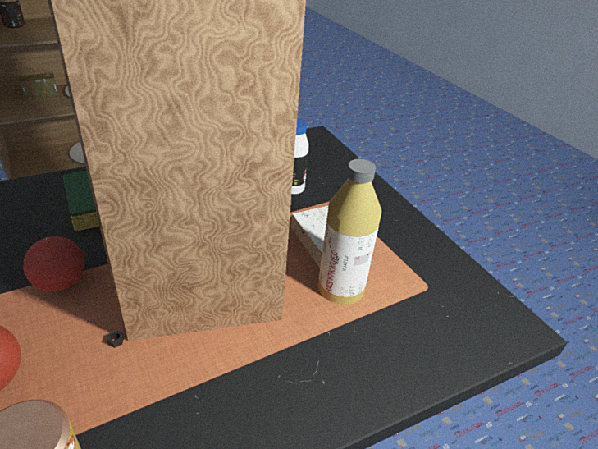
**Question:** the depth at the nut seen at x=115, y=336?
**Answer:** approximately 21.8 inches

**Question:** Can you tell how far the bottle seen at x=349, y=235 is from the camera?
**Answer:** approximately 21.8 inches

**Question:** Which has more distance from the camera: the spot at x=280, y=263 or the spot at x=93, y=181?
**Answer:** the spot at x=280, y=263

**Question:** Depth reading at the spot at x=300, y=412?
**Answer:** approximately 19.7 inches

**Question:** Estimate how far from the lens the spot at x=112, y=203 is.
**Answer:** approximately 17.2 inches

